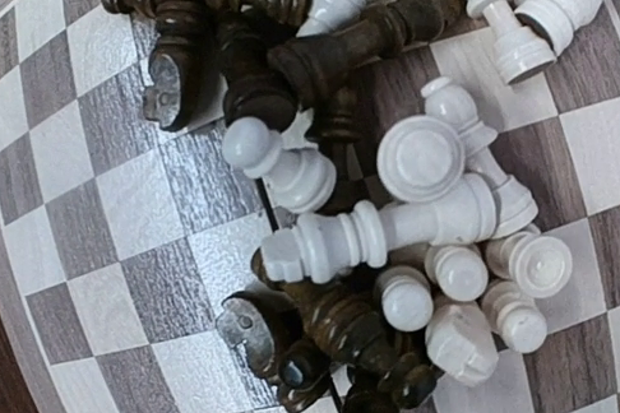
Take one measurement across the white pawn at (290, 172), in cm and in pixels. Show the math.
Actual size ≈ 2.8 cm
Edges: (226, 134), (329, 196)
Size in pixels = √((329 − 226)² + (196 − 134)²) = 120 px
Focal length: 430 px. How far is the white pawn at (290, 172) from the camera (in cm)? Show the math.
Depth = focal length × actual size ÷ size in pixels = 430 × 2.8 ÷ 120 = 10.0 cm
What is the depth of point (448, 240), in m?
0.100
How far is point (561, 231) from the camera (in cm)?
11.4
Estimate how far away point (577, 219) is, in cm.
11.3
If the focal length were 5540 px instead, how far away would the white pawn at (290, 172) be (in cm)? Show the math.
Depth = focal length × actual size ÷ size in pixels = 5540 × 2.8 ÷ 120 = 129.3 cm
